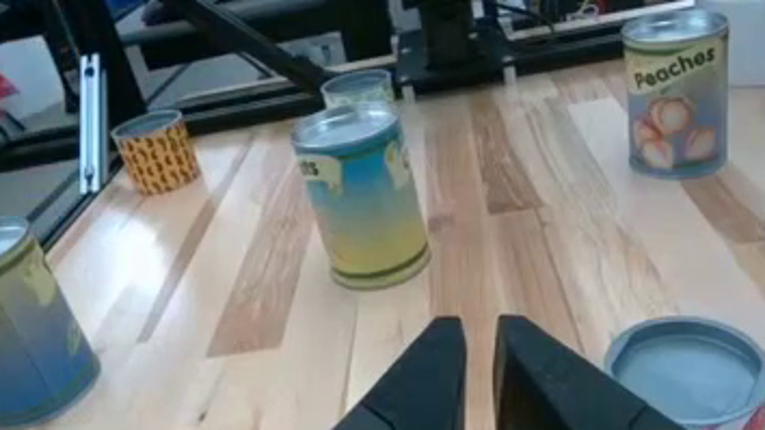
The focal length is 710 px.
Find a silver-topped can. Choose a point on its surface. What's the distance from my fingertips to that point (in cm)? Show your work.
Where the fingertips would meet: pixel (478, 350), depth ~ 10.9 cm
Silver-topped can: pixel (675, 39), depth ~ 44.1 cm
Ahead = object depth - fingertip depth = 44.1 - 10.9 = 33.2 cm
Right of the fingertips ~ 15.6 cm
Down from the fingertips ~ -13.9 cm
Distance = sqrt(ahead**2 + right**2 + down**2) = sqrt(33.2**2 + 15.6**2 + (-13.9)**2) = 39.2 cm
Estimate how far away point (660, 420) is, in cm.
7.1
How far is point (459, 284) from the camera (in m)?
0.43
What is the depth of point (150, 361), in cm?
41.6
